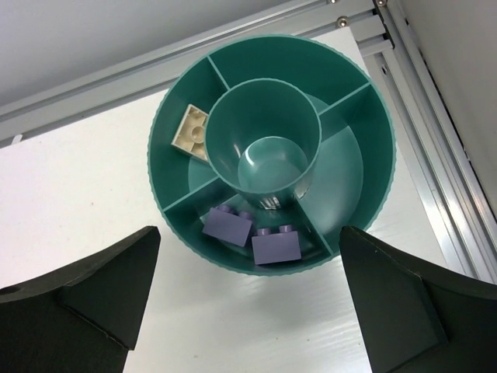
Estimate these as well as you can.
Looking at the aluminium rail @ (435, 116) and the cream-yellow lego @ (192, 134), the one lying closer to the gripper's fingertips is the cream-yellow lego.
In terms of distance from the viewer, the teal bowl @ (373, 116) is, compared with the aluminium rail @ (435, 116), closer.
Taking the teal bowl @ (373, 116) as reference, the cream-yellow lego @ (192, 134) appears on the left side in the photo.
